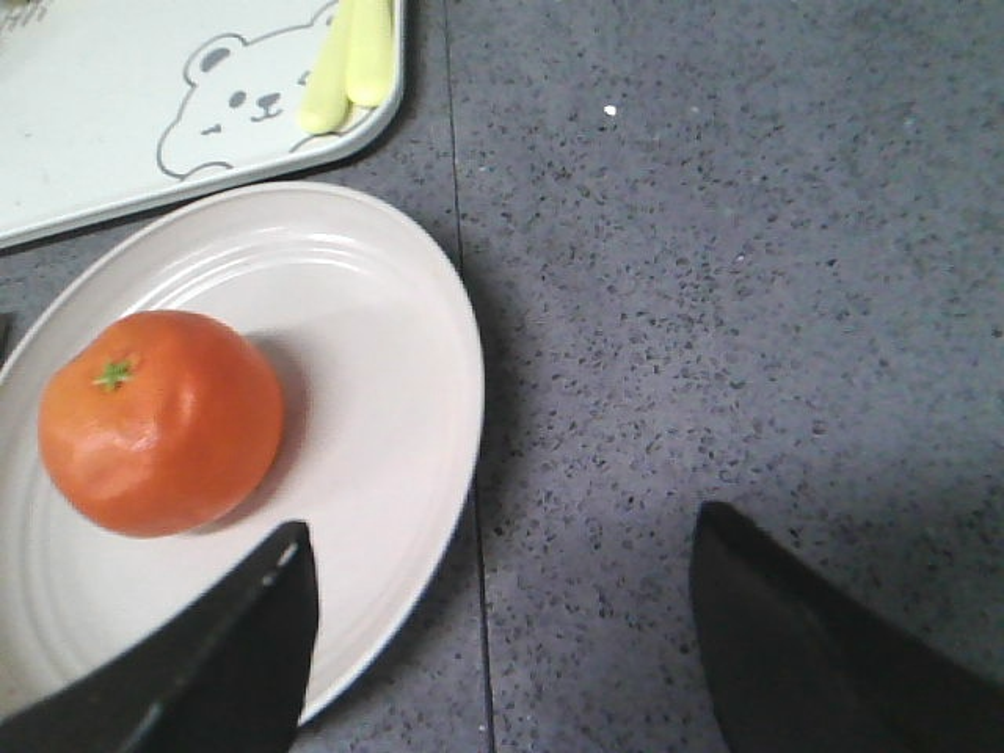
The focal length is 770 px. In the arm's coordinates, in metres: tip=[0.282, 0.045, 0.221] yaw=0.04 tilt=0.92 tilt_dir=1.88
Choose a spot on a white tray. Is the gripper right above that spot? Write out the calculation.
White tray: at (120, 124)
Going straight down, the gripper lands at: (657, 666)
Error right in the picture ≈ -0.231 m
Error up in the picture ≈ 0.263 m
Picture right, in the arm's axes = (cos(yaw), sin(yaw)) = (cos(0.04), sin(0.04)) = (0.999, 0.040)
Picture up, in the arm's axes = (-sin(yaw), cos(yaw)) = (-0.040, 0.999)
Move = error right · picture right + error up · picture up = -0.231 · (0.999, 0.040) + 0.263 · (-0.040, 0.999) = (-0.241, 0.253) m
Target = tip + move = (0.282, 0.045) + (-0.241, 0.253) = (0.041, 0.298) m
Distance to move = √((-0.241)² + 0.253²) = 0.349 m
Lined up (within 0.02 m)? 0.349 ≥ 0.02, so no
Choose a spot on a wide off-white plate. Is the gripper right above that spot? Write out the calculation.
Wide off-white plate: at (356, 306)
Going straight down, the gripper lands at: (657, 666)
Error right in the picture ≈ -0.094 m
Error up in the picture ≈ 0.129 m
Picture right, in the arm's axes = (cos(yaw), sin(yaw)) = (cos(0.04), sin(0.04)) = (0.999, 0.040)
Picture up, in the arm's axes = (-sin(yaw), cos(yaw)) = (-0.040, 0.999)
Move = error right · picture right + error up · picture up = -0.094 · (0.999, 0.040) + 0.129 · (-0.040, 0.999) = (-0.099, 0.125) m
Target = tip + move = (0.282, 0.045) + (-0.099, 0.125) = (0.183, 0.170) m
Distance to move = √((-0.099)² + 0.125²) = 0.159 m
Lined up (within 0.02 m)? 0.159 ≥ 0.02, so no
